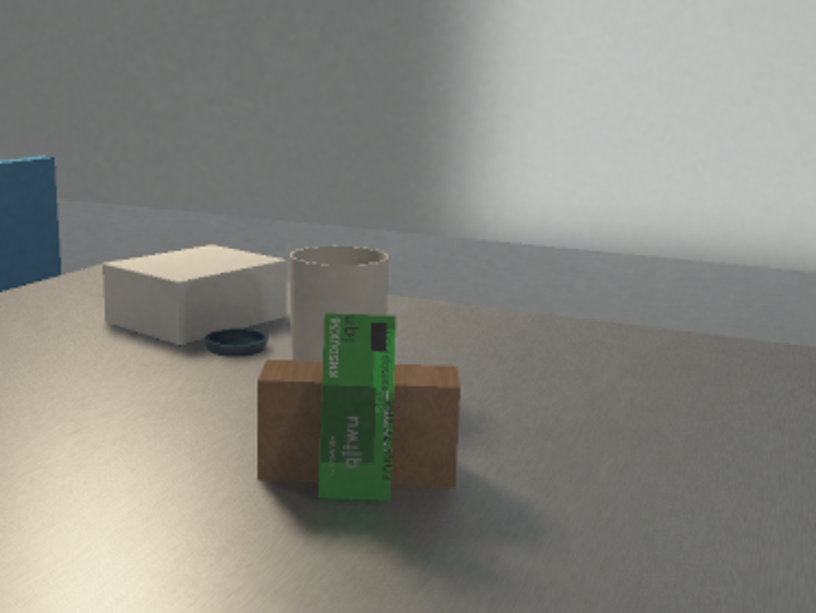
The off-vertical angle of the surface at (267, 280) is 0°.
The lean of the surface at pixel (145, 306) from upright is 0°.
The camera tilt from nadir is 76°.
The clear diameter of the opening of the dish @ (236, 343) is 1.9 inches.
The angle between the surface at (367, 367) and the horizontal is 73°.
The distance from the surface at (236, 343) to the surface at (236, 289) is 2.4 inches.
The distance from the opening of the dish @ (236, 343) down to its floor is 0.3 inches.
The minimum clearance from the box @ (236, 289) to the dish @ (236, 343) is 0.5 inches.
